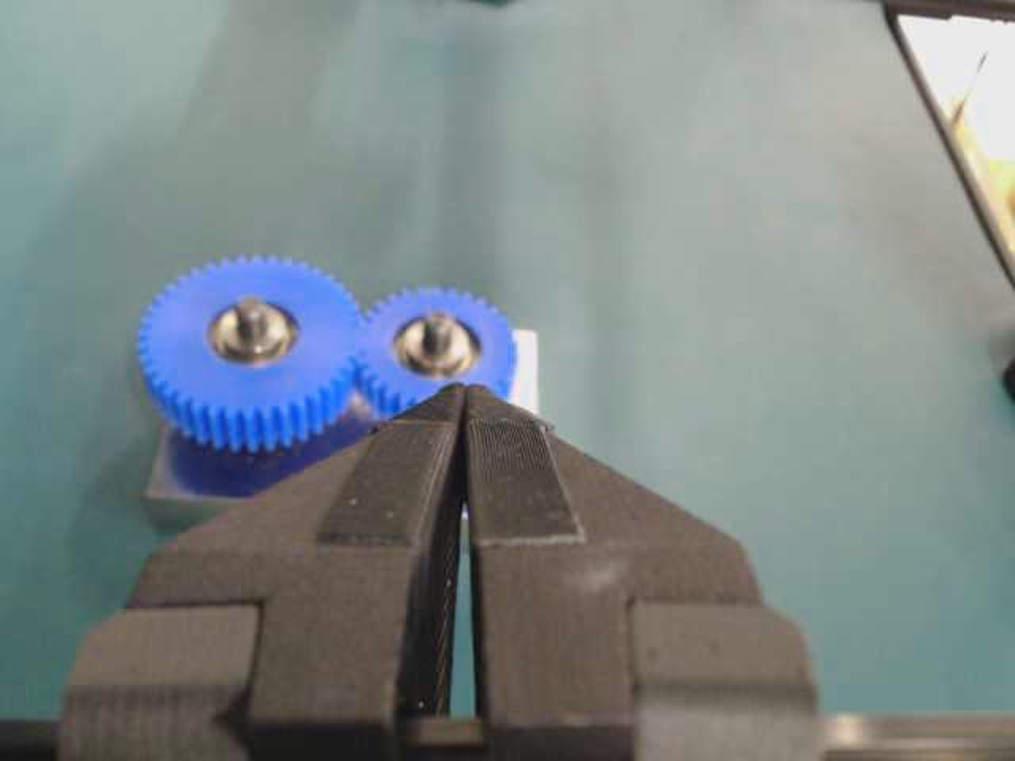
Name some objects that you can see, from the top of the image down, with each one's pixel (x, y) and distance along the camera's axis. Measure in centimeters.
1. blue plastic gear: [389, 387]; 35.7 cm
2. blue plastic gear: [219, 403]; 34.8 cm

